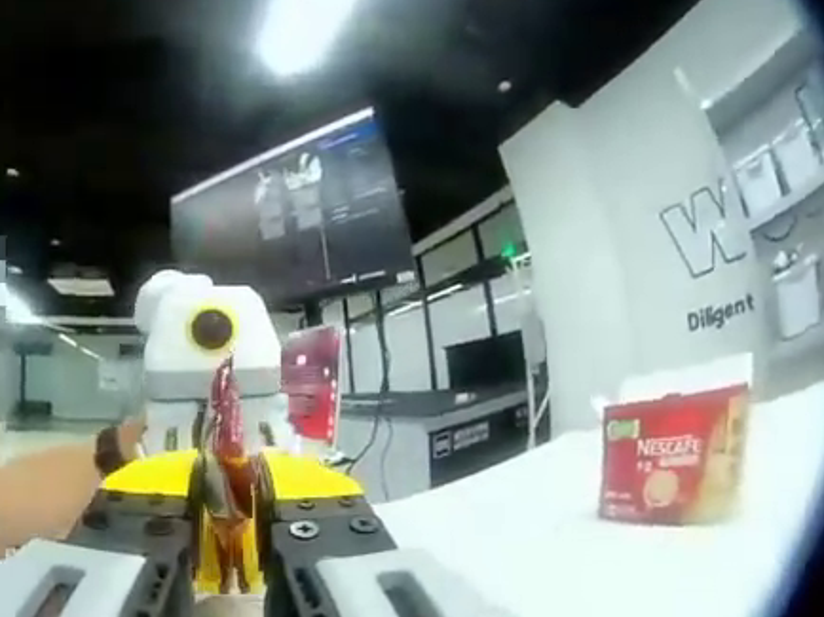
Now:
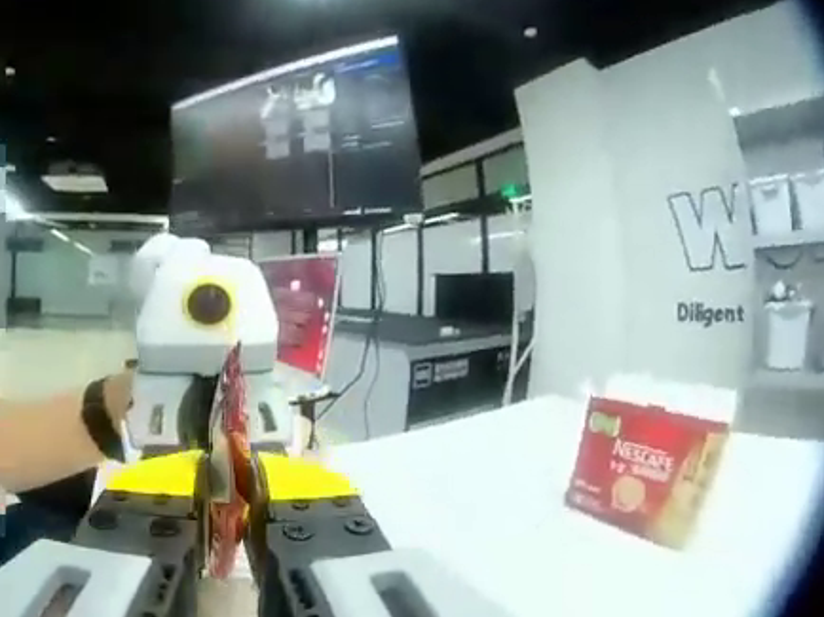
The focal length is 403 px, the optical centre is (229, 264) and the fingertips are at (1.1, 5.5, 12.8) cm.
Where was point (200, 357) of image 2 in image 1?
[202, 381]
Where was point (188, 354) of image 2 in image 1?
[195, 378]
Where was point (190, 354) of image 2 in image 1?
[197, 378]
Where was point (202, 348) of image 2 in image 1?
[207, 372]
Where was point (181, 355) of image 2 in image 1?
[188, 380]
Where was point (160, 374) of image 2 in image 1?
[171, 401]
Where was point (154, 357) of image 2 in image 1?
[163, 384]
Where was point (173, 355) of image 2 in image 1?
[181, 381]
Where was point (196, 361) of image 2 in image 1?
[203, 386]
